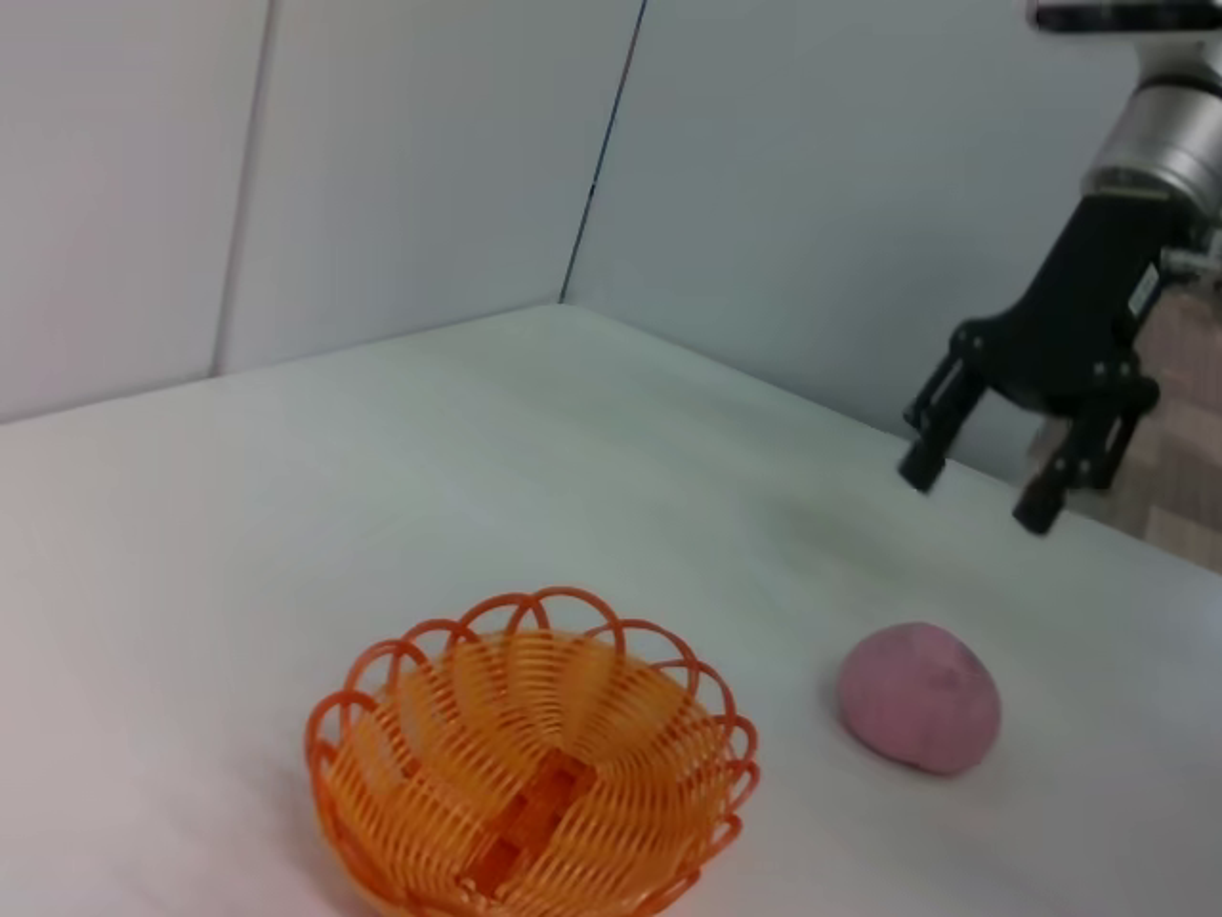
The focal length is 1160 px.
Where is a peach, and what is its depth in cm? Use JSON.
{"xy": [921, 698], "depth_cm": 45.6}
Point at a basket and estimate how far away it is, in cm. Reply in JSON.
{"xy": [529, 767], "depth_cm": 38.3}
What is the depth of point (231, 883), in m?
0.33
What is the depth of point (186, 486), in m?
0.51
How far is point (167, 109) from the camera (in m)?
0.53
